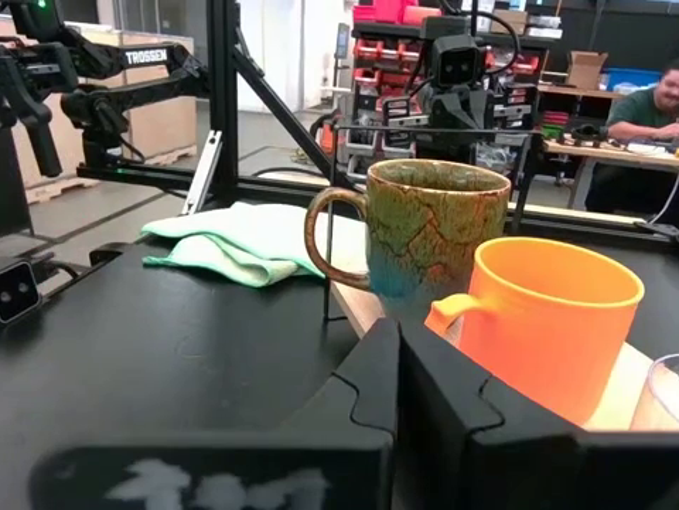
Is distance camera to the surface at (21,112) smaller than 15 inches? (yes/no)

No.

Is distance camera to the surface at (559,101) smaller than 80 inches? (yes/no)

No.

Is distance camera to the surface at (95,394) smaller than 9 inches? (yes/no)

No.

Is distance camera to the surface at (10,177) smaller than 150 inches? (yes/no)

Yes.

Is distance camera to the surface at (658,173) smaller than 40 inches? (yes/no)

No.

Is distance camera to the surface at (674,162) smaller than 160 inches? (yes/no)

Yes.

